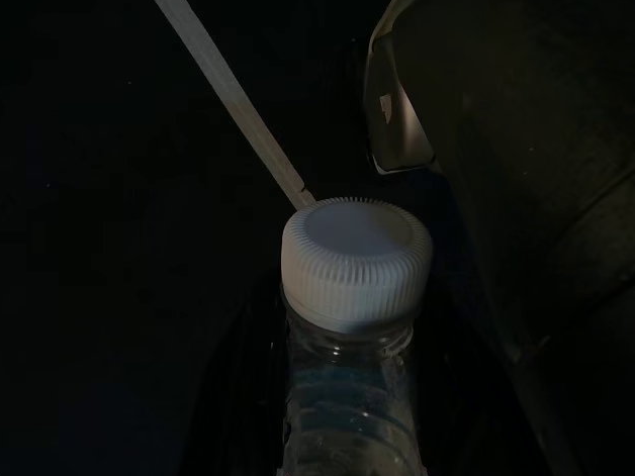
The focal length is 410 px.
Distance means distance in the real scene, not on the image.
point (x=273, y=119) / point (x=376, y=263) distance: 14 inches
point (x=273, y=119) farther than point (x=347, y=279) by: 13 inches
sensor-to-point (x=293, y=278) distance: 3 inches
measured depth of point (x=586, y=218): 3 inches
